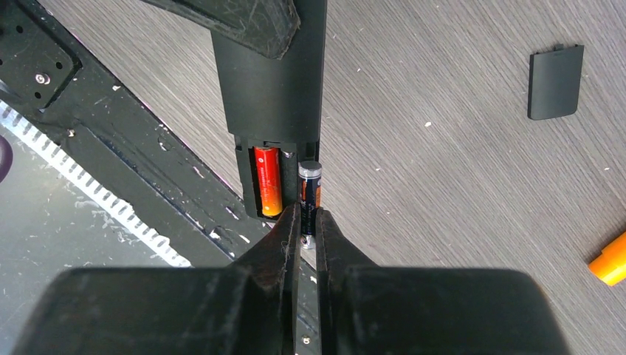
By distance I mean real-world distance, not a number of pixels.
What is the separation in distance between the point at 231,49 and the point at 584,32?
0.975 ft

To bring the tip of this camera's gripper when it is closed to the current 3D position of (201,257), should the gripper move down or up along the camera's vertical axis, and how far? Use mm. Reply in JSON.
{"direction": "down", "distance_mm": 73}

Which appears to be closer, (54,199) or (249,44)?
(249,44)

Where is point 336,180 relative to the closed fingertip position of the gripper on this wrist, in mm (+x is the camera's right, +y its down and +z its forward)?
(25, -15, 171)

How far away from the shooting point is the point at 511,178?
306mm

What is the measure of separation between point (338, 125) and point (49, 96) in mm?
276

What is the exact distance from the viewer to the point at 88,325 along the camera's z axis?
0.031 m

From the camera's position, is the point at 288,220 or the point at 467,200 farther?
the point at 467,200

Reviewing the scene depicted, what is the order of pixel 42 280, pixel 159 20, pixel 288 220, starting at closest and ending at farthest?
pixel 288 220
pixel 159 20
pixel 42 280

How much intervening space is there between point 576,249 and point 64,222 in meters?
0.561

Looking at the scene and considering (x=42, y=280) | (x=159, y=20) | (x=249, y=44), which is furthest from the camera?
(x=42, y=280)

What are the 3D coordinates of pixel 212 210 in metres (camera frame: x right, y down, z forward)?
(-0.111, 0.034, 0.343)

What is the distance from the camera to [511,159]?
29.9 centimetres

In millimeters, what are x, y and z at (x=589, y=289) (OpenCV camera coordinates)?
(302, 122, 347)

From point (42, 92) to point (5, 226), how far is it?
186 millimetres

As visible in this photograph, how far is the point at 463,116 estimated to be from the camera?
0.944 ft

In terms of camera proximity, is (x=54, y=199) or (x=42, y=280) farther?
(x=42, y=280)

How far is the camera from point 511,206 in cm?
31.7

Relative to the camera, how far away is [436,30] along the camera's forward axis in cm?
26.3

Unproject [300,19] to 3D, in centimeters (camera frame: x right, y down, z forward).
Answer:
(-0.4, -4.8, 9.7)

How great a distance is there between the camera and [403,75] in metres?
0.278

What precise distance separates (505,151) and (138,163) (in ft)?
1.188

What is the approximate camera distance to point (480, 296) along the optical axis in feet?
0.107

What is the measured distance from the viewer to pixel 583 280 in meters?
0.343

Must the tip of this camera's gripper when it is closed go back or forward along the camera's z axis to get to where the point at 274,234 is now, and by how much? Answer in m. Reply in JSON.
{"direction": "back", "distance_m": 0.043}

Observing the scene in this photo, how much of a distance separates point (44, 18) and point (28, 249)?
0.268 metres

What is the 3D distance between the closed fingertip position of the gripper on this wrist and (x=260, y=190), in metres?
0.025
